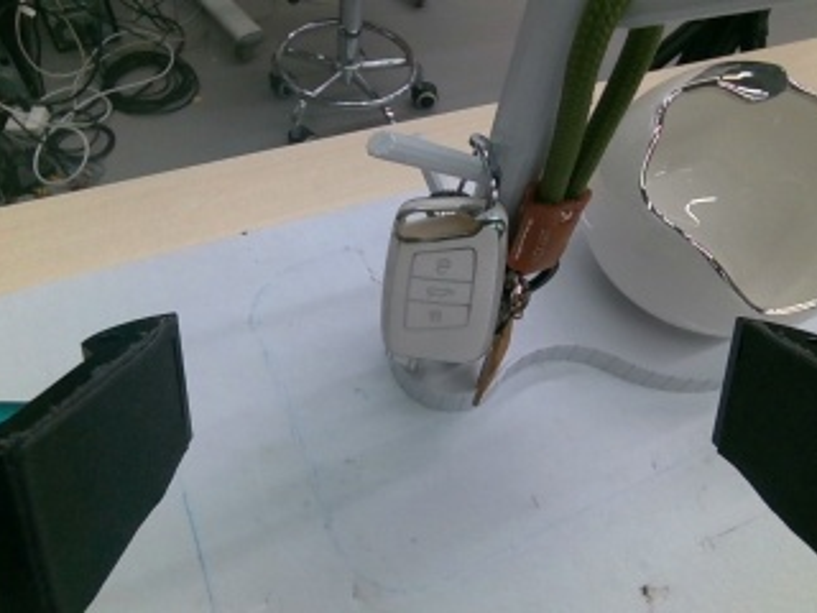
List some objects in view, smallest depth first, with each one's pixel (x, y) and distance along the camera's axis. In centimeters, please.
- silver car key fob: [445, 266], 17.8 cm
- black cable: [100, 139], 121.6 cm
- metal swivel stool: [348, 62], 122.8 cm
- black cable: [62, 105], 124.4 cm
- black cable: [177, 88], 132.6 cm

